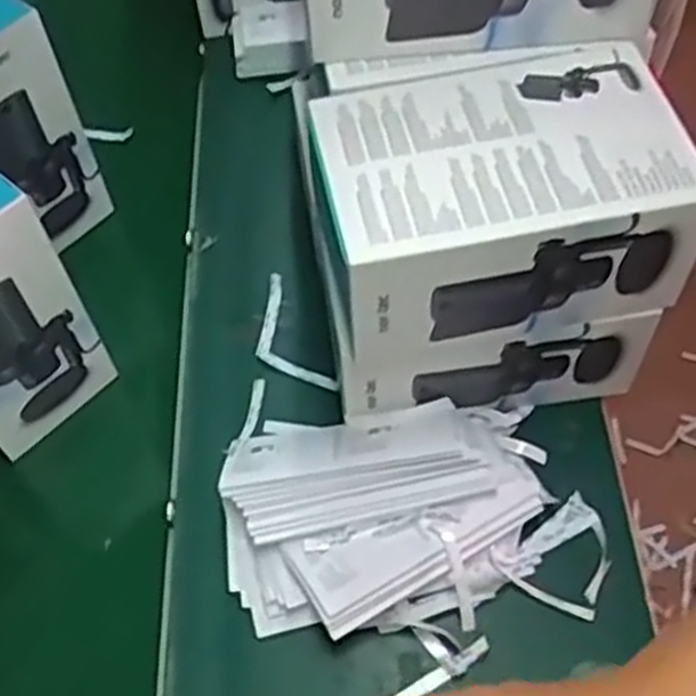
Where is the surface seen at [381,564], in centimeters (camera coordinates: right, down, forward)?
(2.3, 15.2, 62.9)

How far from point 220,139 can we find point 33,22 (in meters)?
0.268

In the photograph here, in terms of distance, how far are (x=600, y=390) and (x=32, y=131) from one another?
51.9 centimetres

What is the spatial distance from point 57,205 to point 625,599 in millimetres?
597

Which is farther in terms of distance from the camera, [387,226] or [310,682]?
[310,682]

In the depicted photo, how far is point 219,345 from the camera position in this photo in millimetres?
784

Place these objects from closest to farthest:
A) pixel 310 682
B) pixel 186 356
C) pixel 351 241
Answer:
pixel 351 241, pixel 310 682, pixel 186 356

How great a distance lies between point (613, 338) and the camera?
663 mm

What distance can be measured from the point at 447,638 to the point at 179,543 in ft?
0.705

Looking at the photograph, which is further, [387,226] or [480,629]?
[480,629]

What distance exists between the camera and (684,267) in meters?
0.602

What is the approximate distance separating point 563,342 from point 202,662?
34.3 cm

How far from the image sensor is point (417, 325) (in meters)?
0.600

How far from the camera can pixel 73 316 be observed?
0.691 meters

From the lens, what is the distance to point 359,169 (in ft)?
1.862

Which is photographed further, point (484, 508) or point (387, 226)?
point (484, 508)

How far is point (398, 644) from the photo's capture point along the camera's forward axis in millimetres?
633

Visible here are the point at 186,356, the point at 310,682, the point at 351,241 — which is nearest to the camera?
the point at 351,241

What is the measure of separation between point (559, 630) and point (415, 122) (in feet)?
1.194

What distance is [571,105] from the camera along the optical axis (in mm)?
597

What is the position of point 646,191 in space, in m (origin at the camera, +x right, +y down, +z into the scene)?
(0.181, -0.095, 0.553)

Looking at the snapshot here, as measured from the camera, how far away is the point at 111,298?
959mm

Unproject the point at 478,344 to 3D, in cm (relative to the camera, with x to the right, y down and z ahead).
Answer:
(9.1, -0.2, 63.4)
